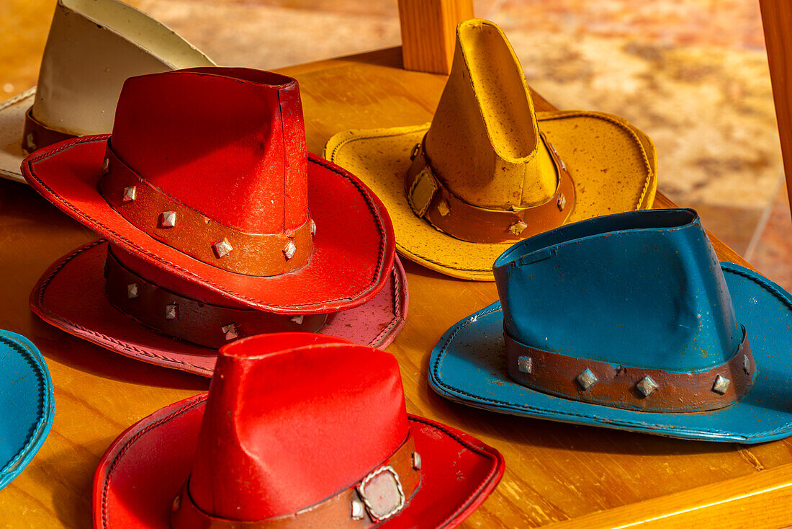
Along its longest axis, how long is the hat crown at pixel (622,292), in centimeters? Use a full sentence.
Physically, the hat crown at pixel (622,292) is about 8.7 centimeters in length.
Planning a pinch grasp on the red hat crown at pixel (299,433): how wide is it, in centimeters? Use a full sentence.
The true width of the red hat crown at pixel (299,433) is 7.2 centimeters.
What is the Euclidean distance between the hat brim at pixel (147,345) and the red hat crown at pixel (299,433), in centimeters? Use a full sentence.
The distance separating the hat brim at pixel (147,345) and the red hat crown at pixel (299,433) is roughly 12.4 centimeters.
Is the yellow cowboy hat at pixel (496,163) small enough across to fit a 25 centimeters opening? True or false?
True
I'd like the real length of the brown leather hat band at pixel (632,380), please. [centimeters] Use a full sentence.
Tip to tip, the brown leather hat band at pixel (632,380) measures about 9.0 centimeters.
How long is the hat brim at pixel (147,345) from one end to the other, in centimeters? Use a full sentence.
Judging from the image, the hat brim at pixel (147,345) is about 15.5 centimeters long.
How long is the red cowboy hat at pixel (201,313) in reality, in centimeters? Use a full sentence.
The longest measurement of the red cowboy hat at pixel (201,313) is around 15.1 centimeters.
